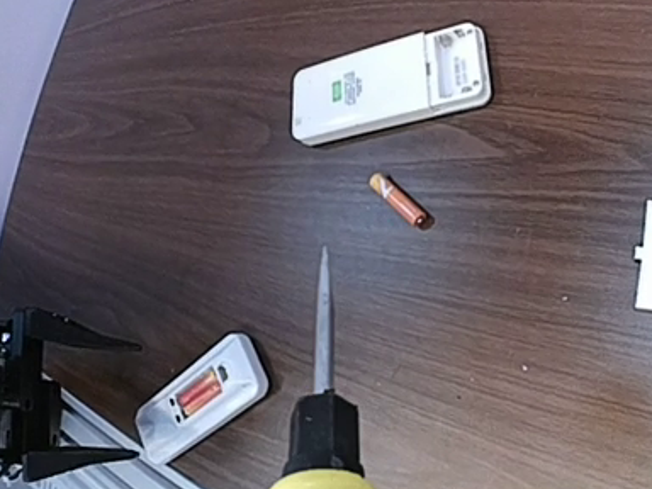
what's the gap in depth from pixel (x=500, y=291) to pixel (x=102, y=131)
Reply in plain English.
With pixel (x=500, y=291) set to zero depth, pixel (x=102, y=131) sits at 256 millimetres.
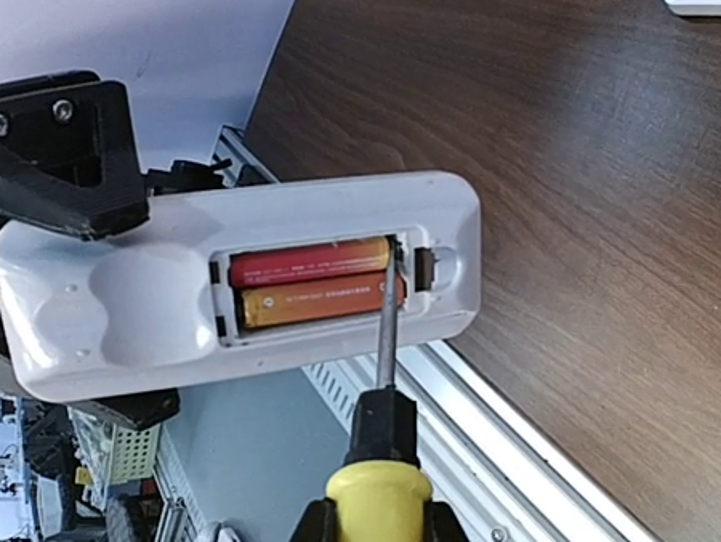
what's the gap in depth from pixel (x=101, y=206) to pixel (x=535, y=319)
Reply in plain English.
With pixel (x=101, y=206) set to zero depth, pixel (x=535, y=319) sits at 223 millimetres.
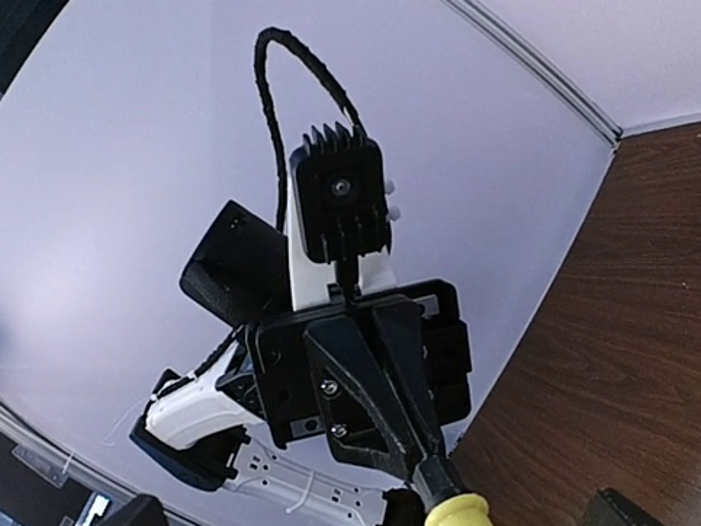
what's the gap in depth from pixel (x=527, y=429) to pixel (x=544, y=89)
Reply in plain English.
With pixel (x=527, y=429) set to zero depth, pixel (x=544, y=89) sits at 198 millimetres.
